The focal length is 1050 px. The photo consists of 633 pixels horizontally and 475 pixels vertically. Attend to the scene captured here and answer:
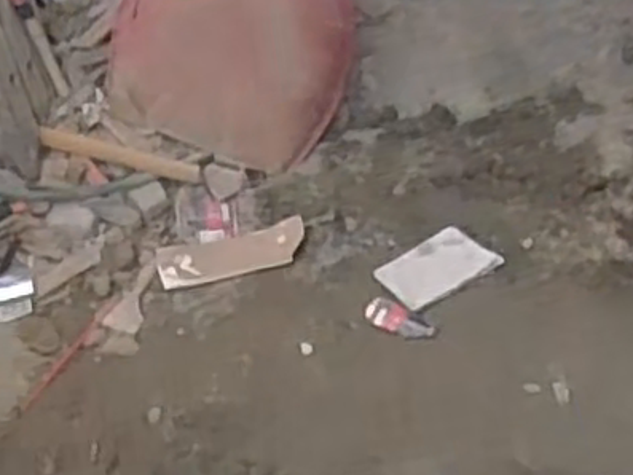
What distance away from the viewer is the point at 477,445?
153.8 cm

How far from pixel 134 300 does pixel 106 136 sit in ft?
1.014

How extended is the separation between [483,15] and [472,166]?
29.2 cm

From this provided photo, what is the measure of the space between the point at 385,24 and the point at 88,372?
0.852 m

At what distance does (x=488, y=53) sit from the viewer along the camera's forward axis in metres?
1.977

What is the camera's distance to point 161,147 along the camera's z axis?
5.897 ft

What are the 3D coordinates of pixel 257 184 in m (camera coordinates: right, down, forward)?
(-0.103, -0.092, 1.817)

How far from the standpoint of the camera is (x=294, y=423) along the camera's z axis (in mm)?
1547

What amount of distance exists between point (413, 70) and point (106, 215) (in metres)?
0.646

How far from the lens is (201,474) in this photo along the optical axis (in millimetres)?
1479

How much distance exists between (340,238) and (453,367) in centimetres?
29.4

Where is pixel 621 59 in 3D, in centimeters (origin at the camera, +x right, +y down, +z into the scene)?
(54.2, -31.8, 194.4)

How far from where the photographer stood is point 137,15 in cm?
178.6

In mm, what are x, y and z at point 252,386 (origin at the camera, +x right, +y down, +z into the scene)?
(-97, 224, 1576)

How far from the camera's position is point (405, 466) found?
1.514 m

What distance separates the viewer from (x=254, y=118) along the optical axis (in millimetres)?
1801

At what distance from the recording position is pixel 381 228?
1786 millimetres
